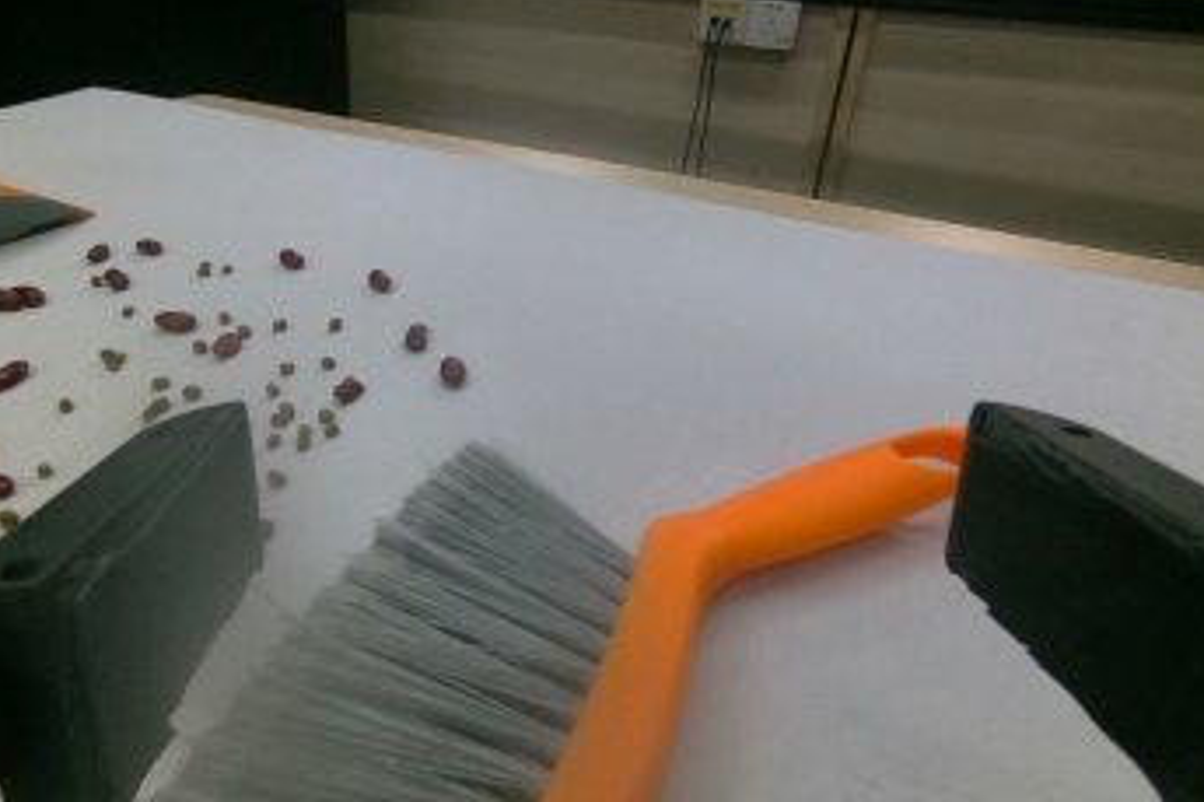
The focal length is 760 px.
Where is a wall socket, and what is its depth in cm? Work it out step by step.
Position in the image: (764, 19)
Endpoints: (702, 17), (796, 26)
Apparent span = sqrt((796 - 702)**2 + (26 - 17)**2) = 94 px
True span ~ 16.1 cm
Depth = focal length * true span / apparent span = 760 * 16.1 / 94 = 130.2 cm
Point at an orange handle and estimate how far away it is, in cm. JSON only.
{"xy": [859, 492], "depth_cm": 19.5}
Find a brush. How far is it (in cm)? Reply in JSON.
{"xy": [470, 677], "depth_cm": 14.0}
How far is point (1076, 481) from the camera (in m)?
0.076
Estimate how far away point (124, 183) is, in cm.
42.7
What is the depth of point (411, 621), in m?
0.166
